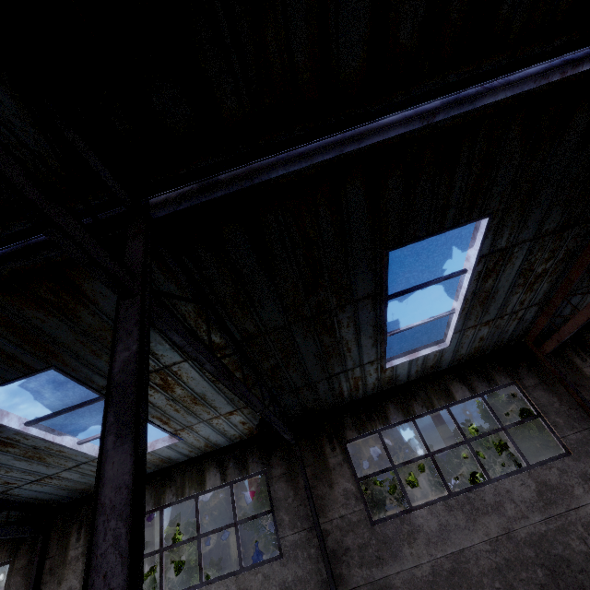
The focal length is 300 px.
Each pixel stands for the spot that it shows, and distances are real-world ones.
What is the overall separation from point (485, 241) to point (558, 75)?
2740 millimetres

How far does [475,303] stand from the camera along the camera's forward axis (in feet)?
23.5

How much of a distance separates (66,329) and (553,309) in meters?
11.2

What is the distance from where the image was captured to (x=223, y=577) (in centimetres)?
766

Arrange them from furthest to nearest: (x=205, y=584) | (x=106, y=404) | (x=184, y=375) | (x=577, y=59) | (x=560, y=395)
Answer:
(x=560, y=395) → (x=205, y=584) → (x=184, y=375) → (x=577, y=59) → (x=106, y=404)

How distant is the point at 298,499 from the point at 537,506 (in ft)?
19.7

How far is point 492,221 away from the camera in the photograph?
5305mm

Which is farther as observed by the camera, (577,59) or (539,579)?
(539,579)

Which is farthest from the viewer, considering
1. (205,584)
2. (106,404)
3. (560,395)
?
(560,395)

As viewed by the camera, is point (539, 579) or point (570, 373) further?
point (570, 373)

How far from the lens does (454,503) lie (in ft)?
24.9

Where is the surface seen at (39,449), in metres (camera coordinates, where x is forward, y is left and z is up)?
(6.81, 5.91, -3.57)

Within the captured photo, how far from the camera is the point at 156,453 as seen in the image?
852 cm

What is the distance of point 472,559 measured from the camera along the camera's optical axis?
695 cm

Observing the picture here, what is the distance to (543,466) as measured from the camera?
25.1ft

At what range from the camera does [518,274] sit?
6.73 metres

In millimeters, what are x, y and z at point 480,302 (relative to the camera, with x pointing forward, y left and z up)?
(7199, -4533, -191)

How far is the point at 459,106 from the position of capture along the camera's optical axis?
11.3 feet

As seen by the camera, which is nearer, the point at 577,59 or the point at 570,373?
the point at 577,59

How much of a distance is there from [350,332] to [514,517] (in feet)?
20.4

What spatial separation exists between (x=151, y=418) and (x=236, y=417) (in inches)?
85.6

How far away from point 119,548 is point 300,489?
807 cm

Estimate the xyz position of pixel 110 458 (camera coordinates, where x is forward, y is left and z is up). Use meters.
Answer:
(1.86, 1.16, -1.03)
